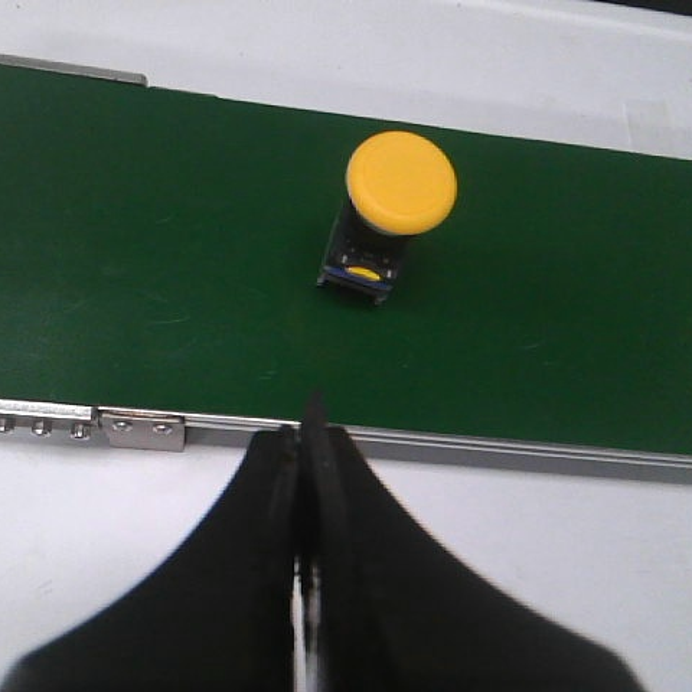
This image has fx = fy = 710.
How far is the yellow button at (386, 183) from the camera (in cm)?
24.5
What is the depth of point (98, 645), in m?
0.058
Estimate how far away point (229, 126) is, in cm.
32.5
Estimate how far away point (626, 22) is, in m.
0.474
